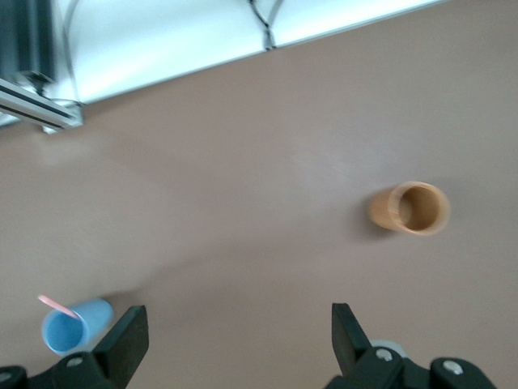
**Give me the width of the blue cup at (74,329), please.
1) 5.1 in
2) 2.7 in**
2

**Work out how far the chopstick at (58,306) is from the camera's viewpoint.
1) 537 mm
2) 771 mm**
1

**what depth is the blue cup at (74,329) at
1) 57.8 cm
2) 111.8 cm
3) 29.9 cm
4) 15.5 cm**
1

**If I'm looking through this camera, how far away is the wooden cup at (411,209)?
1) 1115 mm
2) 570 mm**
2

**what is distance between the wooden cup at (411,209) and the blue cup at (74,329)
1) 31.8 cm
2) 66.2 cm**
2

